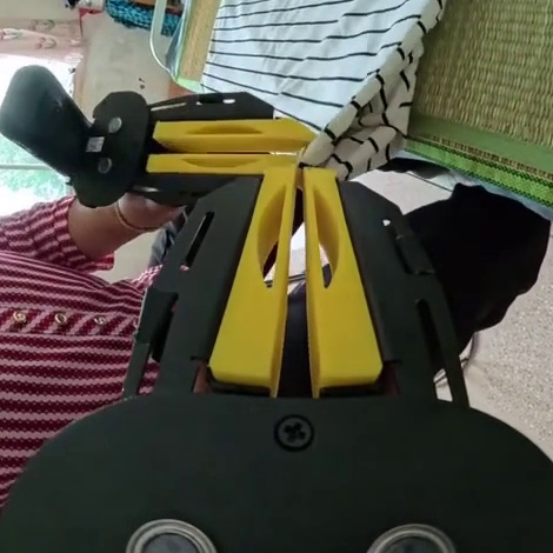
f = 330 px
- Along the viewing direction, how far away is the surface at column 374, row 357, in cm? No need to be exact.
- I'd say 7 centimetres.
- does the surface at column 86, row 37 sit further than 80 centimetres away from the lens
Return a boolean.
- True
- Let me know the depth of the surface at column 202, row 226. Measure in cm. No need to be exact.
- 9 centimetres from the camera.
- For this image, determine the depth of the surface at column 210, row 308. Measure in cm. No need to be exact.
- That's 8 centimetres.
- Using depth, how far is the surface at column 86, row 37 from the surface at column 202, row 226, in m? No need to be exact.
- About 2.71 metres, straight-line.
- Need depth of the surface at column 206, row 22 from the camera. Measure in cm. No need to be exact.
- About 57 centimetres from the camera.
